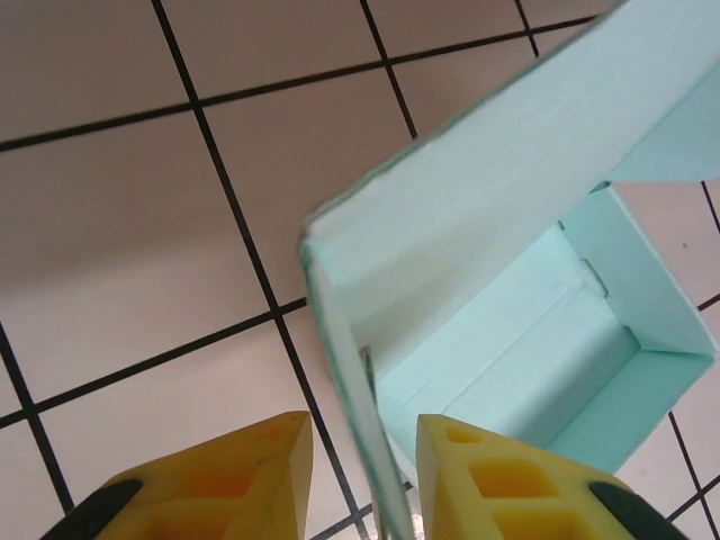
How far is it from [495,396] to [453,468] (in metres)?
0.177

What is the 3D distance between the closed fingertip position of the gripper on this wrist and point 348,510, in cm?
13.1

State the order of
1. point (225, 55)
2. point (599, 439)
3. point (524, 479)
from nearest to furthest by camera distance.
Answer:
point (524, 479) → point (225, 55) → point (599, 439)

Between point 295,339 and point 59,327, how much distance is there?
94 mm

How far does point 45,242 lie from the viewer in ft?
0.572

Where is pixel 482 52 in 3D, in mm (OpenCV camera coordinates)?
(71, -126, 252)

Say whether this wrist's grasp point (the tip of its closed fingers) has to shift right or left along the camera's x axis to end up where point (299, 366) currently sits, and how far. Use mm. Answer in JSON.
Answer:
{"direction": "left", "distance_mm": 28}

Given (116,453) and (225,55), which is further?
(225,55)

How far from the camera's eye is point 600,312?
26.0 cm

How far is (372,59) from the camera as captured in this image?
0.752 feet

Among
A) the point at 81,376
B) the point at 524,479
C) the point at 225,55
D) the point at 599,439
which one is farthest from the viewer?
the point at 599,439

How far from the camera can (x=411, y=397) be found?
216 mm

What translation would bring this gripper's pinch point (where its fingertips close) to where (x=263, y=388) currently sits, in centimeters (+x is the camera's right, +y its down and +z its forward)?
(-4.3, 1.7, 10.2)

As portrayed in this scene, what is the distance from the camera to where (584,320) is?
25.6 centimetres

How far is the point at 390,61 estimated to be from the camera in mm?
232

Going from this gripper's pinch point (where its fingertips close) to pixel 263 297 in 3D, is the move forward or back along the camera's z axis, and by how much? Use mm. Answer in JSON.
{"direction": "forward", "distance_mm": 106}

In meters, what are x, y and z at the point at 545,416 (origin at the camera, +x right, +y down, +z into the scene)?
(0.102, 0.079, 0.241)

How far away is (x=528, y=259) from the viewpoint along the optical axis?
0.809 ft

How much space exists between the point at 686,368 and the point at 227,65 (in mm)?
292

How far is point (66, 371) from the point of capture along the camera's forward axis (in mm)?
172

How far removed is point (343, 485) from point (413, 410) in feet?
0.155

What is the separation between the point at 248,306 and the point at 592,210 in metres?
0.183

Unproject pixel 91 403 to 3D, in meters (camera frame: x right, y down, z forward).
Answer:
(-0.105, 0.052, 0.174)

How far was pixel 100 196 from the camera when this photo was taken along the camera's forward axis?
7.17 inches

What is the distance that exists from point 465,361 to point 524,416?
0.047 metres

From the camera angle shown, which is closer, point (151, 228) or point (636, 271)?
point (151, 228)
